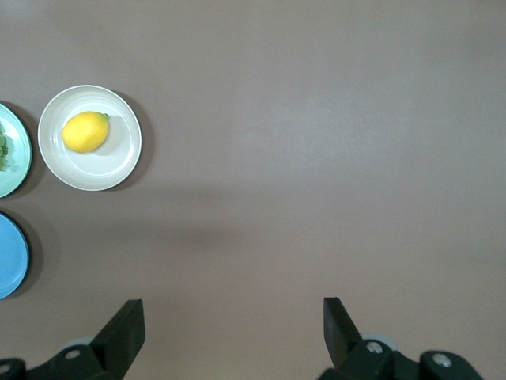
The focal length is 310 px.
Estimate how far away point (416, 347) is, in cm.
62.9
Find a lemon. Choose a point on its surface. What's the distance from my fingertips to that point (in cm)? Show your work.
Where the fingertips would meet: at (234, 302), depth ≈ 16.4 cm
Lemon: at (84, 132), depth ≈ 54.9 cm
Ahead = object depth - fingertip depth = 54.9 - 16.4 = 38.5 cm
Right of the fingertips ≈ -29.7 cm
Down from the fingertips ≈ -16.6 cm
Distance = sqrt(ahead^2 + right^2 + down^2) = sqrt(38.5^2 + (-29.7)^2 + (-16.6)^2) = 51.4 cm
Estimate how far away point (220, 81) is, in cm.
57.5
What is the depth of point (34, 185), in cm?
60.9
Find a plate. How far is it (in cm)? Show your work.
Pixel: (96, 170)
Edge pixels: (89, 85), (89, 190)
Apparent size = 190 - 85 = 105 px
Physical size ≈ 19.8 cm
Depth = focal length * physical size / apparent size = 310 * 19.8 / 105 = 58.5 cm
